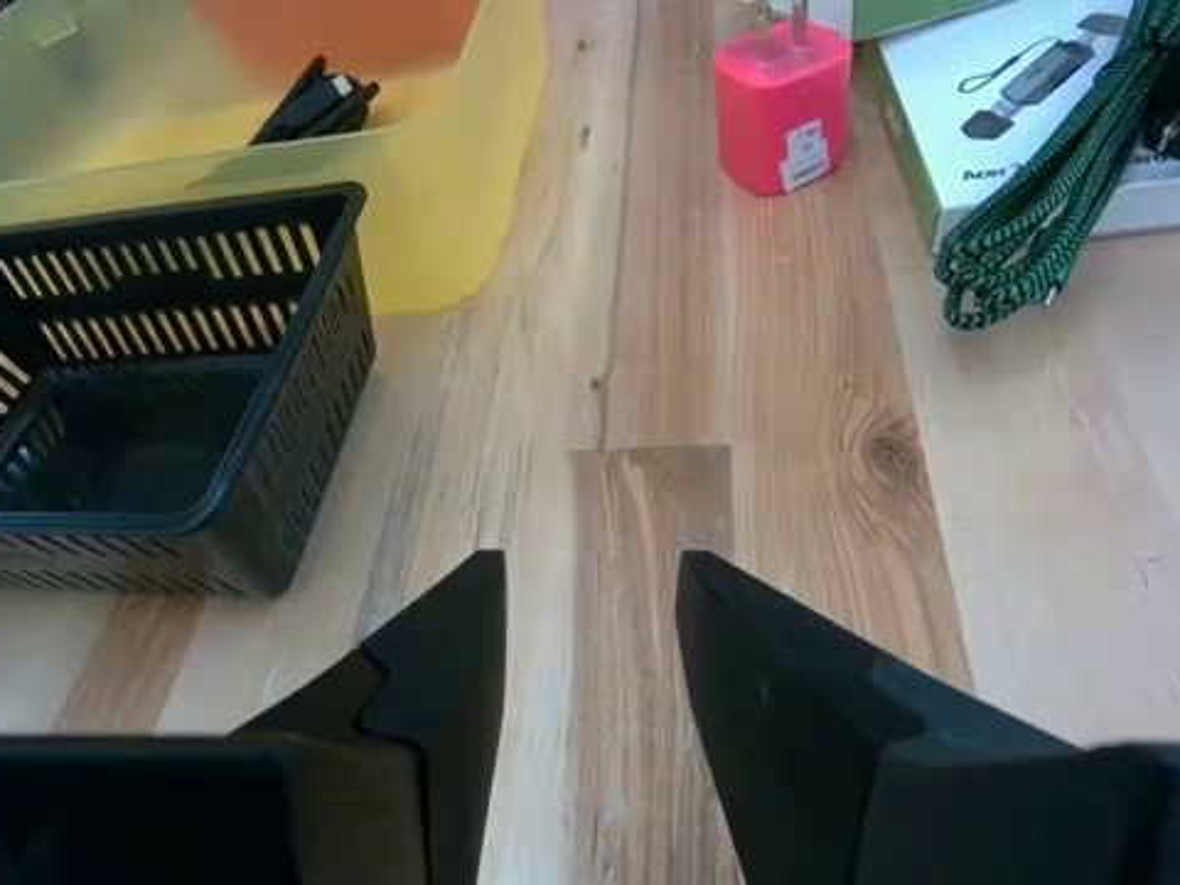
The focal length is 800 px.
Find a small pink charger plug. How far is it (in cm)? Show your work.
Pixel: (782, 70)
Endpoints: (716, 98), (846, 98)
Apparent span = 846 − 716 = 130 px
Actual span ≈ 3.9 cm
Distance from the camera = focal length × actual span ÷ apparent span = 800 × 3.9 ÷ 130 = 24.0 cm
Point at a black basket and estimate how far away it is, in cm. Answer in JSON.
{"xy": [62, 426], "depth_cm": 26.0}
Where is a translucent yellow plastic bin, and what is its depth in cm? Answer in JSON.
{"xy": [94, 106], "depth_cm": 39.8}
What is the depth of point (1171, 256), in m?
0.205
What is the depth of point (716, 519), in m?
0.186
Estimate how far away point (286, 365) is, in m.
0.172
